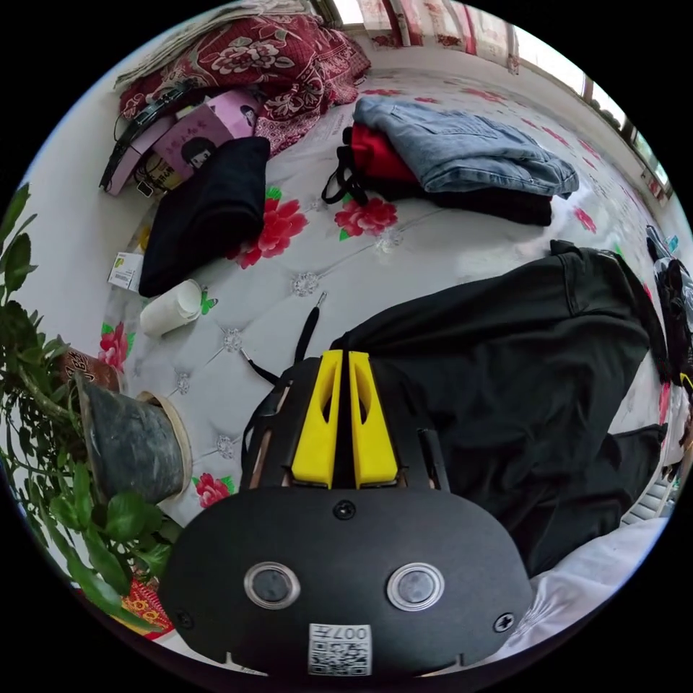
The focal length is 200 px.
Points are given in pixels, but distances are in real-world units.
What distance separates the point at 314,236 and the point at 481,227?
0.23 metres

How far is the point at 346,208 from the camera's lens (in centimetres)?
24.2

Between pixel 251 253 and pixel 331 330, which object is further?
pixel 251 253

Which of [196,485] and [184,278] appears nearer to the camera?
[196,485]

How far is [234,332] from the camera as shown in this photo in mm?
243

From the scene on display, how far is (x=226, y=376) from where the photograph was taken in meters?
0.24

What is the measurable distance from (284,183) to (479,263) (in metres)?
0.34

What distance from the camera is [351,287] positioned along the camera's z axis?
8.76 inches

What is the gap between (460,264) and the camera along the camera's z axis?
206 millimetres

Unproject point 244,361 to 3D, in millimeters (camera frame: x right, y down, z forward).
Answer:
(-130, 11, 234)

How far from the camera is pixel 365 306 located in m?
0.22

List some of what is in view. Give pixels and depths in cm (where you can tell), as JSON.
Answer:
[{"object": "loose drawstring", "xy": [306, 336], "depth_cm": 22.2}, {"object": "white bottle", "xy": [169, 306], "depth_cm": 22.2}, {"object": "folded black garment", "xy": [209, 209], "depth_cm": 18.0}, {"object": "black pants", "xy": [506, 361]}, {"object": "white flowered mat", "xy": [433, 253], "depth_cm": 21.3}, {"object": "potted plant", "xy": [123, 447]}]

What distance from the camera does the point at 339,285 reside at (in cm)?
22.5

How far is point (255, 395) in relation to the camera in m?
0.23

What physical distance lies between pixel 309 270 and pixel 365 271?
7.0 cm

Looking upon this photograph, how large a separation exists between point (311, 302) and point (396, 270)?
105 millimetres

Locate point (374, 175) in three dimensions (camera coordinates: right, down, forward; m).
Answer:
(0.034, -0.232, 0.205)

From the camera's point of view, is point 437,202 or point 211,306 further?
point 211,306
